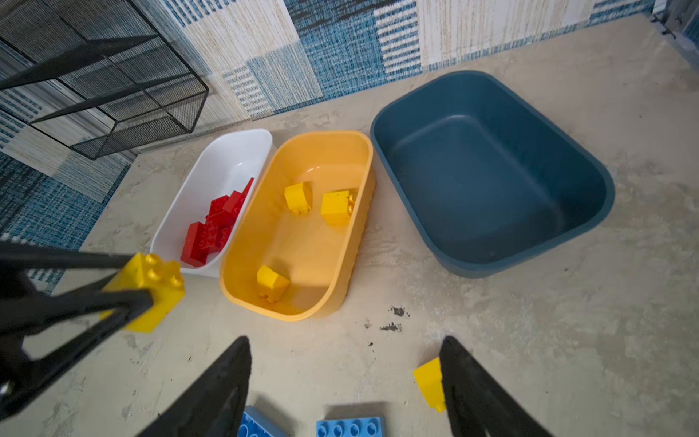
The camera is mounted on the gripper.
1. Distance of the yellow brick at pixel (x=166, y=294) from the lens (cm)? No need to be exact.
17 centimetres
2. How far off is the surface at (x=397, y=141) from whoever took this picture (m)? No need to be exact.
0.38 metres
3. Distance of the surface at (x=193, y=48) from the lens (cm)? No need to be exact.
49 centimetres
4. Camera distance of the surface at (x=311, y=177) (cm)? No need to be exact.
41 centimetres
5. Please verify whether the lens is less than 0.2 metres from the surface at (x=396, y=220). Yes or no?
No
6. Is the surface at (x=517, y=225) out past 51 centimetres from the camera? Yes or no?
No
